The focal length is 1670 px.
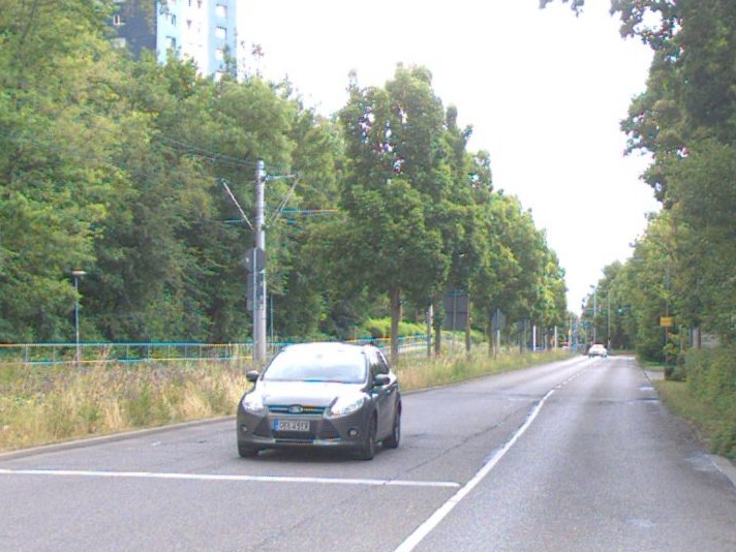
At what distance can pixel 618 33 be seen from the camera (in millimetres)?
26560

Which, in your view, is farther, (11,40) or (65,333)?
(65,333)

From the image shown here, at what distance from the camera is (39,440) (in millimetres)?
24141

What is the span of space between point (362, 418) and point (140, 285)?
5351 cm

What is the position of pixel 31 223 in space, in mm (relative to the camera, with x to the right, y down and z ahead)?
(-11812, -1750, 60027)

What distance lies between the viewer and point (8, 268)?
62.1 meters

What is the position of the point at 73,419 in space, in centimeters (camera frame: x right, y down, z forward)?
(-441, 205, 2548)

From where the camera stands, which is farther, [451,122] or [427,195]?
[451,122]

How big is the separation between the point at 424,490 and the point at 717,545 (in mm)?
5167

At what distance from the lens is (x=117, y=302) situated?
75.8 metres

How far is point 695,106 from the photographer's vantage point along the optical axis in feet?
87.8

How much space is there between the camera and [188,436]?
27166mm

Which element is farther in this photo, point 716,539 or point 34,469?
point 34,469

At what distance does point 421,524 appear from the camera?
1452 cm

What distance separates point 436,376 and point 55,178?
604 inches

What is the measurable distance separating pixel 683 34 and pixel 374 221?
2968cm

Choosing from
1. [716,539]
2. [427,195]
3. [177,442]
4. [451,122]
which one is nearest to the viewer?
[716,539]

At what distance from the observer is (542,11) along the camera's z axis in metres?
26.4

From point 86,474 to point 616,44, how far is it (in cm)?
1152

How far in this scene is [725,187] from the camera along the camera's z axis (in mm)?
29771

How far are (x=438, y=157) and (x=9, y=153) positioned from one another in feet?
49.7

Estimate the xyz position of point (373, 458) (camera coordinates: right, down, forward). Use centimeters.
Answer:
(7, 227, 2187)

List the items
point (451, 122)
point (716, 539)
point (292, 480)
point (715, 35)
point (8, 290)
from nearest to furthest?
point (716, 539) < point (292, 480) < point (715, 35) < point (8, 290) < point (451, 122)
